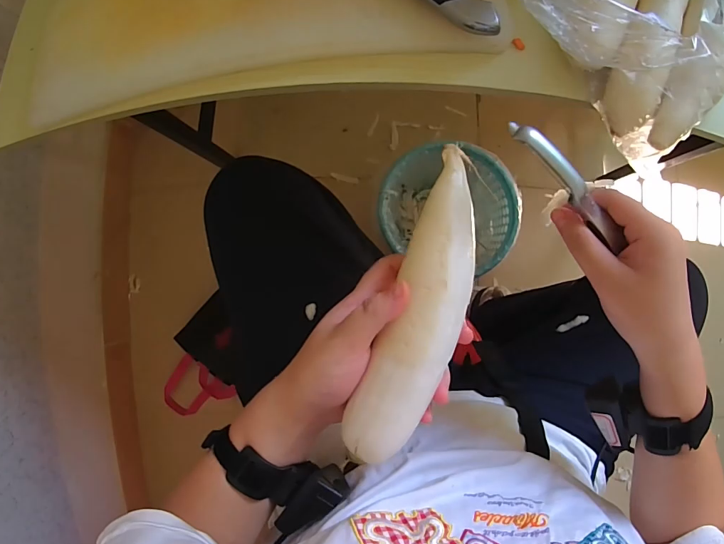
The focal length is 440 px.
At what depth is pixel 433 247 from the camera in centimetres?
27.2

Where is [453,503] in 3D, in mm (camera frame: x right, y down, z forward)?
(65, 158, 266)

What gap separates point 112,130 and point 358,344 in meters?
1.061

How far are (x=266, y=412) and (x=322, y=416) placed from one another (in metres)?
0.041

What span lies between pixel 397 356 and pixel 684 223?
1.173m

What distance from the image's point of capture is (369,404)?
0.272 metres

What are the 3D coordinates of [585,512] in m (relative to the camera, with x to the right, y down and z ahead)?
(0.171, 0.173, 0.259)

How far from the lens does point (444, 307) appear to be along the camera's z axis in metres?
0.263

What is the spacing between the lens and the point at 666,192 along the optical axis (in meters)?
1.003

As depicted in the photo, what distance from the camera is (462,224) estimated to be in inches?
10.89

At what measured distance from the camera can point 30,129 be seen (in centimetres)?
32.5

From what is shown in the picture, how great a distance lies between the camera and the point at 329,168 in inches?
41.59

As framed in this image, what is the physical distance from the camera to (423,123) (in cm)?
103.6

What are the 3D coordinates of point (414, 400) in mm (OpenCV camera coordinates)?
(33, 81, 267)

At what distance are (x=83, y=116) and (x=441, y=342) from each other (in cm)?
36.0

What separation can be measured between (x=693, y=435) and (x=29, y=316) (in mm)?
1045

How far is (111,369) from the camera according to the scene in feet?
3.197
